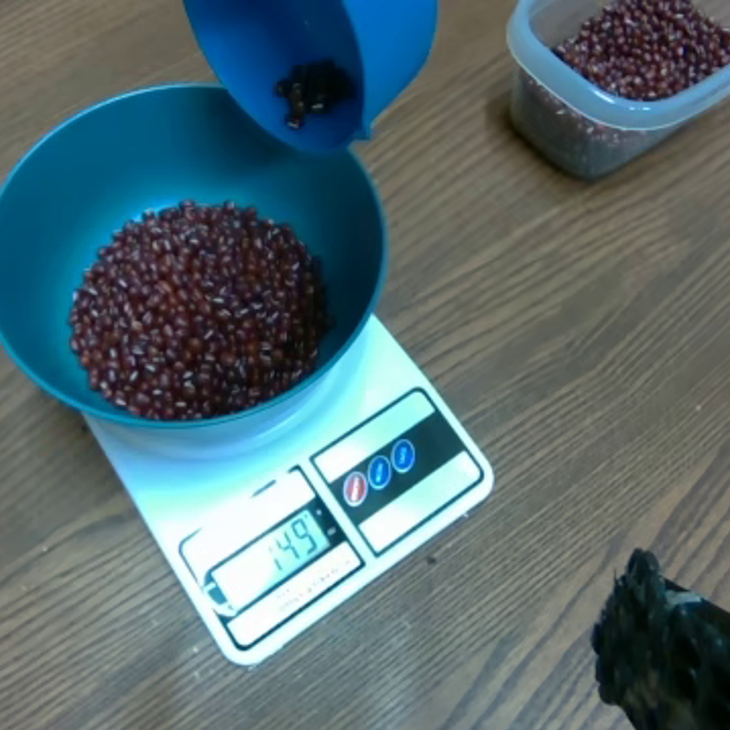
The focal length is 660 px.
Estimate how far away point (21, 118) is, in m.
0.43
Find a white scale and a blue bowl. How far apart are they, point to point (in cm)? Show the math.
White scale: at (289, 509), depth: about 30.9 cm
Blue bowl: at (163, 149), depth: about 32.5 cm
Gap across the image: about 18.5 cm
Depth gap = 32.5 - 30.9 = 1.6 cm
Distance = sqrt(gap across the image^2 + depth gap^2) = sqrt(18.5^2 + 1.6^2) = 18.6 cm
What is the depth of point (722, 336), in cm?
36.9
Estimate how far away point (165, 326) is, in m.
0.30
